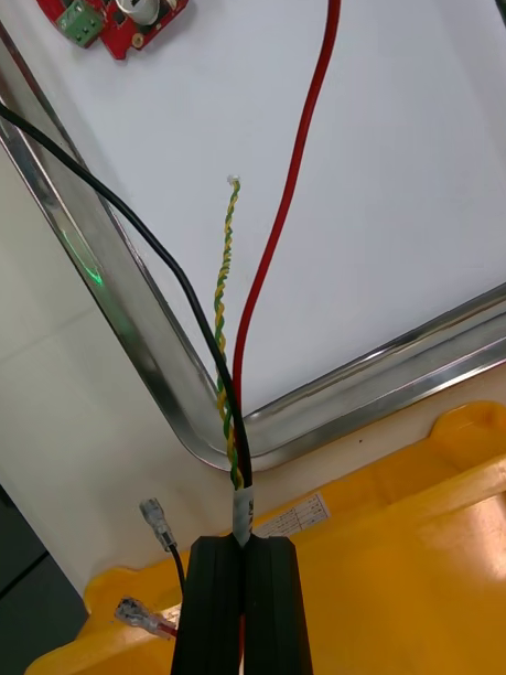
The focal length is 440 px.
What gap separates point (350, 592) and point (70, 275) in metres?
0.26

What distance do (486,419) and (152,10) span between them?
0.27 m

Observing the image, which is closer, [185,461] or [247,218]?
[247,218]

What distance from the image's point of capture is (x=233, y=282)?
23.8 centimetres

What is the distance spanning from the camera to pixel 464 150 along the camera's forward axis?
219 millimetres

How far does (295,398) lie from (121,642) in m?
0.15

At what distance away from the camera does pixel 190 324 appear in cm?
24.4

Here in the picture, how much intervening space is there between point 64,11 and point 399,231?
0.20 m

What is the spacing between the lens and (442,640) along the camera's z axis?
0.927 ft

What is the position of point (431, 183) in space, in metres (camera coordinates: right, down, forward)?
(0.091, -0.079, 0.223)

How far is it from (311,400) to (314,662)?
191 mm

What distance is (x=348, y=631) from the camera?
0.28m

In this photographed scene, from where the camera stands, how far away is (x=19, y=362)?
0.26m

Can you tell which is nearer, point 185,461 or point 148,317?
point 148,317

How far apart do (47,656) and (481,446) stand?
0.24 m

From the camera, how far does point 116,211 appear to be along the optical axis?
0.762ft

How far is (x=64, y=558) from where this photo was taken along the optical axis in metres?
0.29

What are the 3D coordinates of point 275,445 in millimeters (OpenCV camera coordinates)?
(12, 57, 231)

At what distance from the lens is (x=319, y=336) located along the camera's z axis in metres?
0.24

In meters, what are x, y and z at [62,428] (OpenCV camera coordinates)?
(-0.117, 0.056, 0.265)
